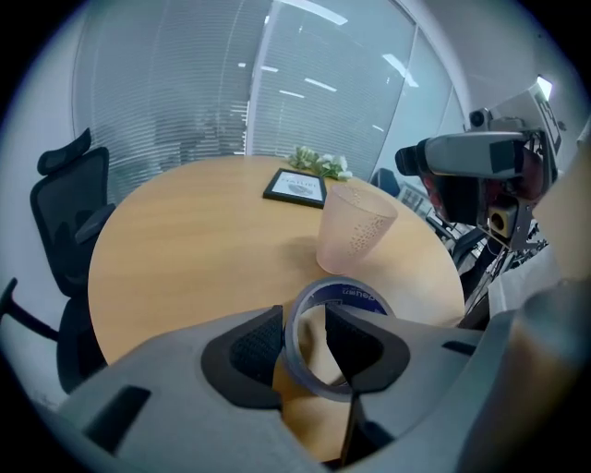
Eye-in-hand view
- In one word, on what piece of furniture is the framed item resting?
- Table
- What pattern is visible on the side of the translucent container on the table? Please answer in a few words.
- Clusters of small dark spots
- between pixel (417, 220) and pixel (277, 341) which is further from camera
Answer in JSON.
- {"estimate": "pixel (417, 220)"}
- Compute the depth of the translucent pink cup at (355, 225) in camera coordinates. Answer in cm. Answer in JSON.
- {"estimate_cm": 11.8}
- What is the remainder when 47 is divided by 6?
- The remainder is 5, because 6 multiplied by 7 is 42 and 47 minus 42 is 5.
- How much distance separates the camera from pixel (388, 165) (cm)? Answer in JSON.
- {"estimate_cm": 114.6}
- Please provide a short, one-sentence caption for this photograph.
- A gripper reaches toward a ring-shaped object on a round wooden table in an office.
